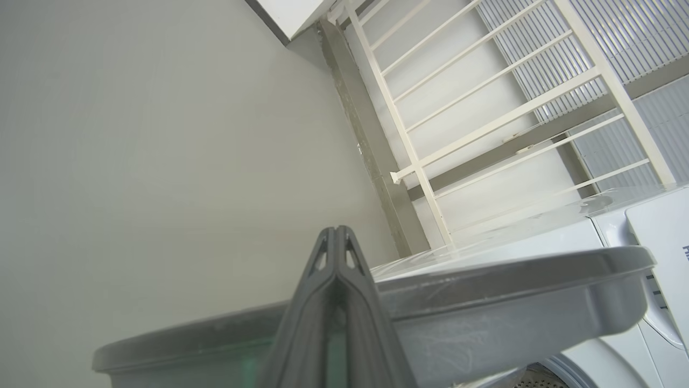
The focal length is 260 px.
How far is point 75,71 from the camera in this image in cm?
50.2

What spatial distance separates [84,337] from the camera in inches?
15.60

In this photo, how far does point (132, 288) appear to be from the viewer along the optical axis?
466mm

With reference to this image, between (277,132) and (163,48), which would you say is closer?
(163,48)

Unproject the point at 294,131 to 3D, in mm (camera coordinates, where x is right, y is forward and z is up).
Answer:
(-172, 933, 200)

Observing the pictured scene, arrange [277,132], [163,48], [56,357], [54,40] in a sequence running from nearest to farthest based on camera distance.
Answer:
[56,357]
[54,40]
[163,48]
[277,132]

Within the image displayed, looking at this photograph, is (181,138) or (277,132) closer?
(181,138)

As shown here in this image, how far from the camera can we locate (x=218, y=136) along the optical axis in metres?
0.698

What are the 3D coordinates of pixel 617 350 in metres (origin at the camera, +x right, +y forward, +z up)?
(0.337, 0.299, -0.200)

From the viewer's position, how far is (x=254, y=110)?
82.6cm

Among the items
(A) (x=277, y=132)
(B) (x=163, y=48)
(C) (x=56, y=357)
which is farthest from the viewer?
(A) (x=277, y=132)

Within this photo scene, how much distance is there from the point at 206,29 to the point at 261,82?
0.719 ft

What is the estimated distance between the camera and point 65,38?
507mm

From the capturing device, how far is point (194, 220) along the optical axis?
58.8 centimetres

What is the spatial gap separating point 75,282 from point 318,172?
678mm

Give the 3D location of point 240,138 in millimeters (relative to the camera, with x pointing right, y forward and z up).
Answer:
(-295, 750, 141)

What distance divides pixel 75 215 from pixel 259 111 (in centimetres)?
53.3

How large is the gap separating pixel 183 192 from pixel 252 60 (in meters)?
0.552

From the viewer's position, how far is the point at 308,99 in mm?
1075

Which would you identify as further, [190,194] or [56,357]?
[190,194]

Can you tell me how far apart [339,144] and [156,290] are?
81.2cm

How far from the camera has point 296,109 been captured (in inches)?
38.95

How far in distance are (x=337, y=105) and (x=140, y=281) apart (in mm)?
1015
